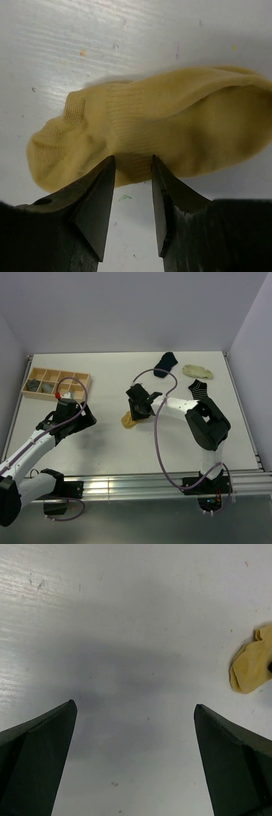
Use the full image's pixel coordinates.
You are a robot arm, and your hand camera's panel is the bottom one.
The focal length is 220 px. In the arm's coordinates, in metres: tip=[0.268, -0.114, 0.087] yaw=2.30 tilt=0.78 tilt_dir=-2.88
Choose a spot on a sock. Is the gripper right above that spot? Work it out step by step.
Sock: pixel (269, 654)
Going straight down, the gripper lands at: (106, 684)
Error right in the picture ~ 0.204 m
Error up in the picture ~ 0.026 m
Picture right, in the arm's axes = (cos(yaw), sin(yaw)) = (cos(2.30), sin(2.30)) = (-0.666, 0.746)
Picture up, in the arm's axes = (-sin(yaw), cos(yaw)) = (-0.746, -0.666)
Move = error right * picture right + error up * picture up = 0.204 * (-0.666, 0.746) + 0.026 * (-0.746, -0.666) = (-0.155, 0.135) m
New position = tip + move = (0.268, -0.114) + (-0.155, 0.135) = (0.113, 0.021) m
Distance to move = sqrt((-0.155)**2 + 0.135**2) = 0.206 m
Lined up (within 0.02 m)? 0.206 >= 0.02, so no
